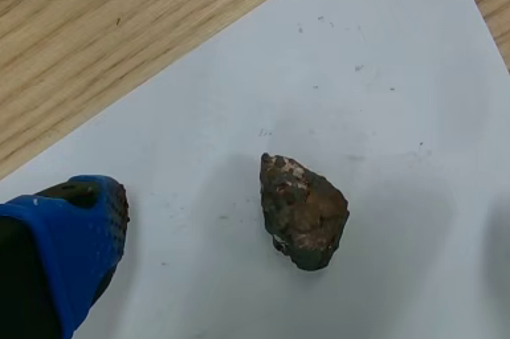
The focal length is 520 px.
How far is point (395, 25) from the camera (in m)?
0.121
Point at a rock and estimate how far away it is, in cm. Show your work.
Pixel: (306, 211)
Edges: (260, 192), (339, 239)
Apparent size = sqrt((339 - 260)**2 + (239 - 192)**2) = 92 px
Physical size ~ 2.0 cm
Depth = focal length * physical size / apparent size = 520 * 2.0 / 92 = 11.3 cm
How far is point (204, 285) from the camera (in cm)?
13.1
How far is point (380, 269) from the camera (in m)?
0.135
